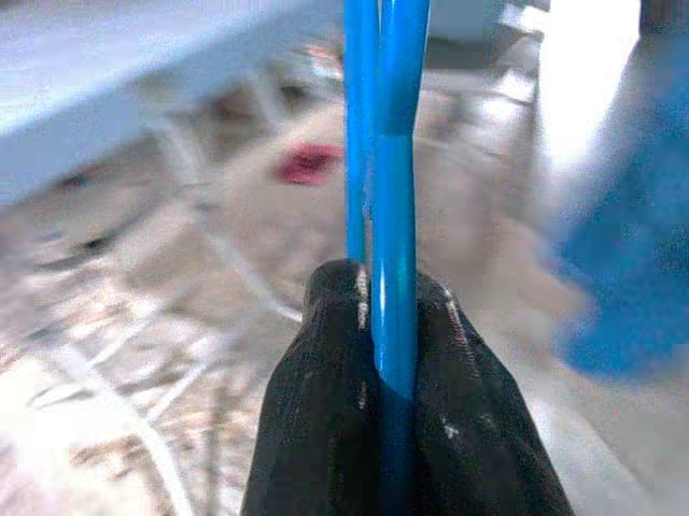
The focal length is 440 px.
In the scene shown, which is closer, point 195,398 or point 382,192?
point 382,192

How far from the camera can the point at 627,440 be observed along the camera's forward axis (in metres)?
0.777

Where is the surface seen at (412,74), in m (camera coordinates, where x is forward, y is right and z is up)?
(0.062, 0.009, 0.026)

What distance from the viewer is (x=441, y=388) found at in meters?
0.061

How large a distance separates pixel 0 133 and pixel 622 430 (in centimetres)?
95.7

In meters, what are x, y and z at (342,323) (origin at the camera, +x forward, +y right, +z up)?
(0.068, -0.001, -0.010)

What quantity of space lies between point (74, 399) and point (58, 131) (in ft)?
3.034

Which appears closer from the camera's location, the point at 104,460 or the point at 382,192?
the point at 382,192

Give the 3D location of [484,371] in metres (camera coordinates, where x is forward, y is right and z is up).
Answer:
(0.063, 0.019, -0.016)

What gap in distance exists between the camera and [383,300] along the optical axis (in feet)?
0.211

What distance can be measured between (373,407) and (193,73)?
34.4cm

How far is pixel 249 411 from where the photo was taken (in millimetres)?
894

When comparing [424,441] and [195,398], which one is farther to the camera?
[195,398]

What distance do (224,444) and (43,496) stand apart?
360 mm

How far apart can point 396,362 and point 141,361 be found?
1110mm

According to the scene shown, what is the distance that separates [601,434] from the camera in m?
0.787

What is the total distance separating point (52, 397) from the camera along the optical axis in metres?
1.008

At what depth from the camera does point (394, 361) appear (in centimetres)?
6.3

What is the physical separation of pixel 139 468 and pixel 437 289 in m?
0.967

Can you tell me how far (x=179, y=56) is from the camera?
32.6 cm

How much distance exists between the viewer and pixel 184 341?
105.3 centimetres
